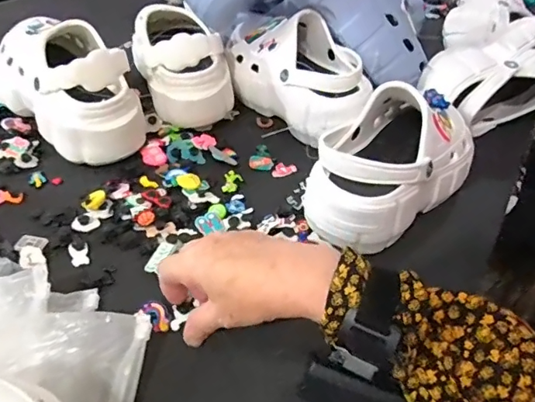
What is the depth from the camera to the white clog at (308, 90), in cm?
59.1
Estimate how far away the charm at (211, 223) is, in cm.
46.9
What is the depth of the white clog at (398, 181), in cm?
47.4
